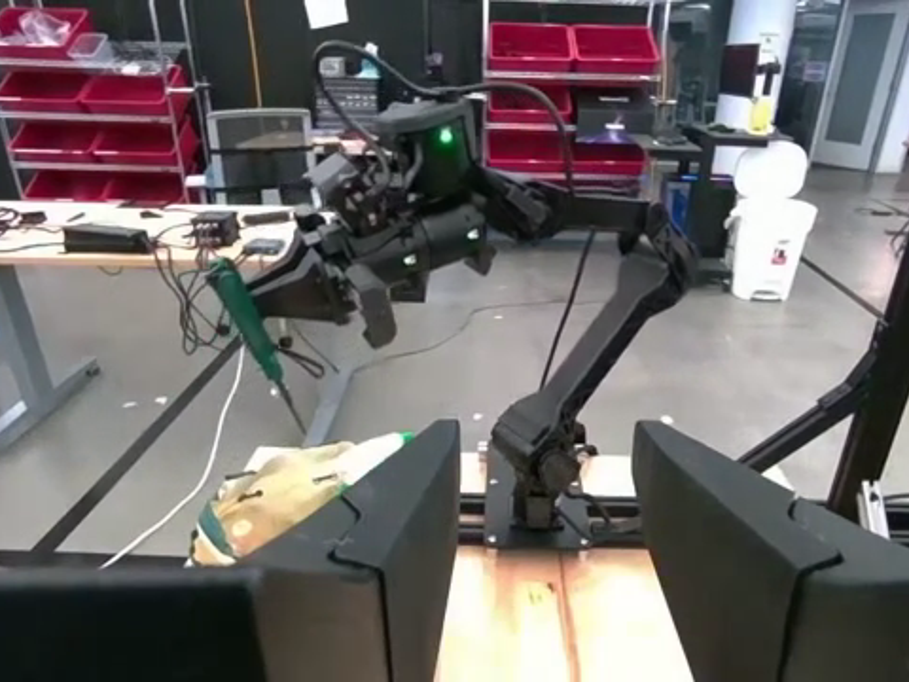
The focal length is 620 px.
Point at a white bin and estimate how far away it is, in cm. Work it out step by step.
Location: (769, 224)
Edges: (759, 297), (784, 142)
Span in the image = sqrt((784 - 759)^2 + (297 - 142)^2) = 157 px
Physical span: about 89.9 cm
Depth = focal length * physical span / span in the image = 620 * 89.9 / 157 = 355.0 cm
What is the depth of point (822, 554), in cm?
6.0
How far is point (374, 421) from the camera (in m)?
2.538
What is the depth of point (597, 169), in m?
3.848
